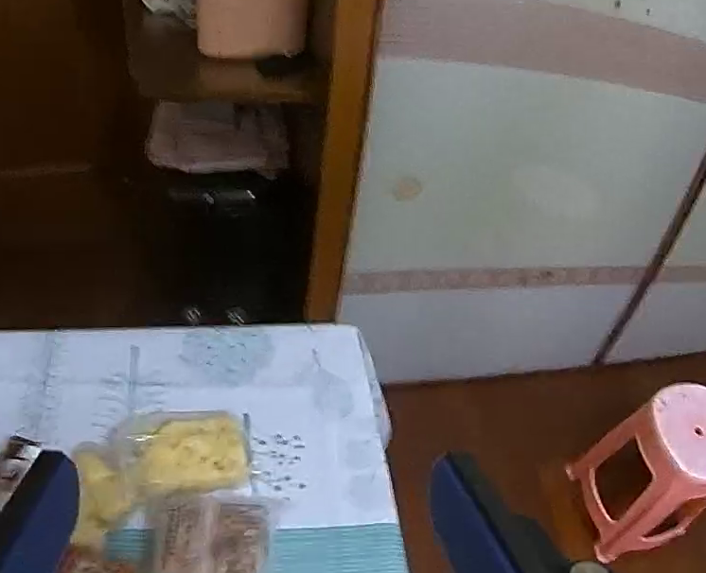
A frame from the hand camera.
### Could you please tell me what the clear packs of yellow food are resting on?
The table with the patterned cloth.

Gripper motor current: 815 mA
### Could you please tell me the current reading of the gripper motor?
The gripper motor current reads 815 mA.

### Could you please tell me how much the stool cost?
Sorry, the photo can't show that.

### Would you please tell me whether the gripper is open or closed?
The gripper is open.

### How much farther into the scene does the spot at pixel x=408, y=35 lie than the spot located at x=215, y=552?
401mm

